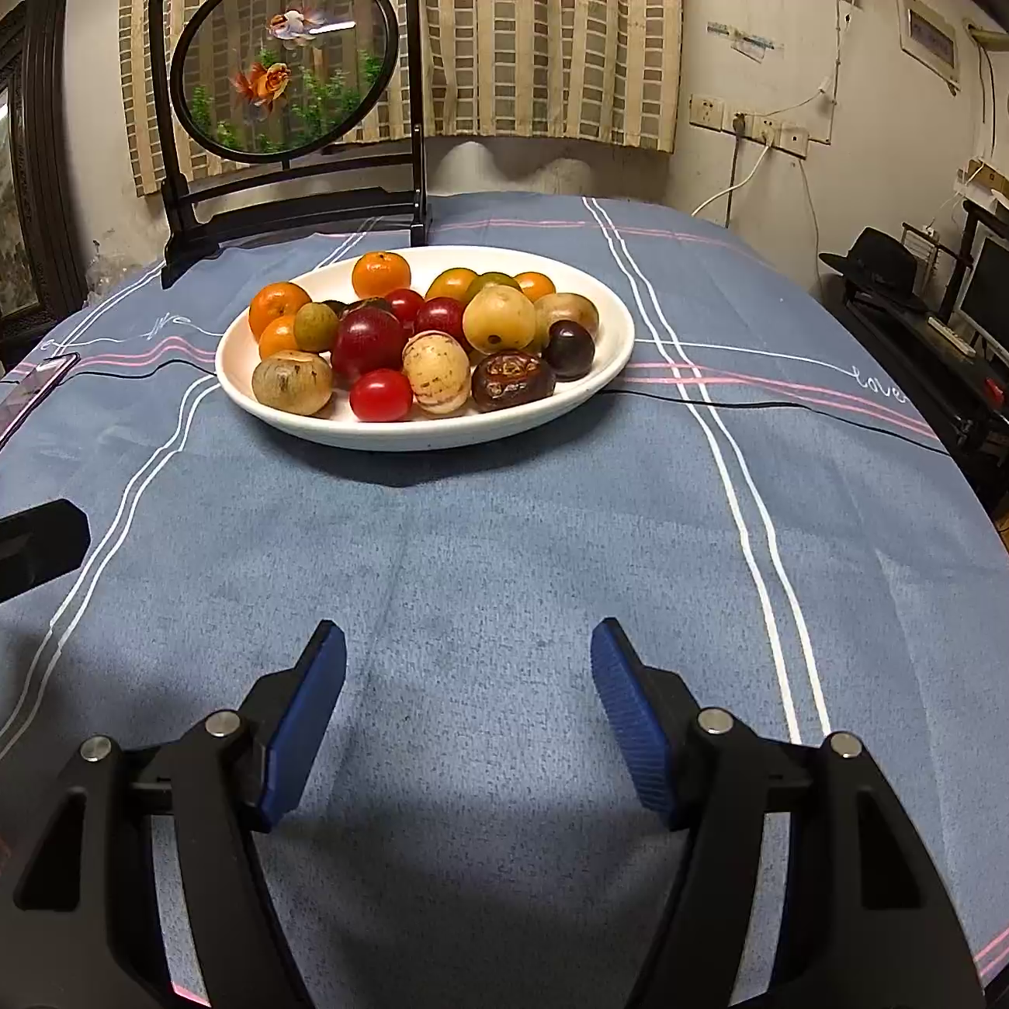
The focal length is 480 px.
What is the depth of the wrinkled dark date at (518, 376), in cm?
24.0
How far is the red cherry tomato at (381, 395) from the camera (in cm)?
23.2
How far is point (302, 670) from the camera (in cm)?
9.3
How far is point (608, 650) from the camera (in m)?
0.11
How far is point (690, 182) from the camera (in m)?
0.89
